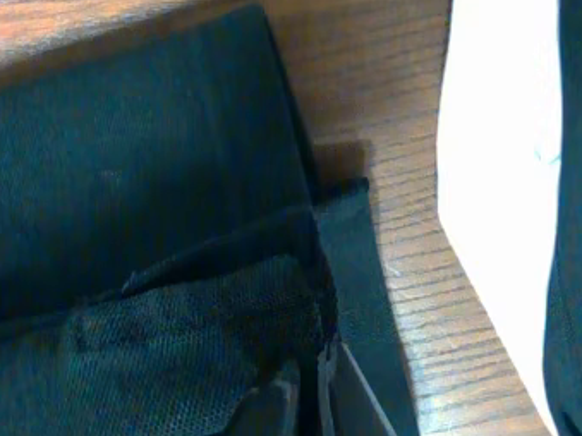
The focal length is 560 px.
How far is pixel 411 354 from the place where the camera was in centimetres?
18.9

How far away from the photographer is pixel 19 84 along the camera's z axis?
15.5cm

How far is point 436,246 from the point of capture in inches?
6.87

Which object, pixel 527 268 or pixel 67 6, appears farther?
pixel 527 268

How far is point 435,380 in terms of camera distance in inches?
7.57

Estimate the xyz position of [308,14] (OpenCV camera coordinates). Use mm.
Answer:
(5, -56, 149)

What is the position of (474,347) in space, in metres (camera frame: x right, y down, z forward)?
(0.062, 0.043, 0.188)

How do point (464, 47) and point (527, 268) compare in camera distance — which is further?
point (527, 268)

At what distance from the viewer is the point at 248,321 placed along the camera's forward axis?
158 millimetres

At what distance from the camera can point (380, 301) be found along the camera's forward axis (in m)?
0.18

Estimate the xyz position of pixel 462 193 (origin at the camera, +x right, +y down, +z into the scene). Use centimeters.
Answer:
(5.2, -0.8, 16.6)

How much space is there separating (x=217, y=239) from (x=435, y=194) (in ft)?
0.22

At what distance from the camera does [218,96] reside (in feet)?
0.51

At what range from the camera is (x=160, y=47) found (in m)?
0.15

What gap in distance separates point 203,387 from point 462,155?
3.89 inches

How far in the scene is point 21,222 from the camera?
0.16m

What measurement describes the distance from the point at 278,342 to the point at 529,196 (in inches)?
3.34

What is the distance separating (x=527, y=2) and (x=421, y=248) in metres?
0.08

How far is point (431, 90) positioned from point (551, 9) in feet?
0.12

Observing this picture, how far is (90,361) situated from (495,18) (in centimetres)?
14.6
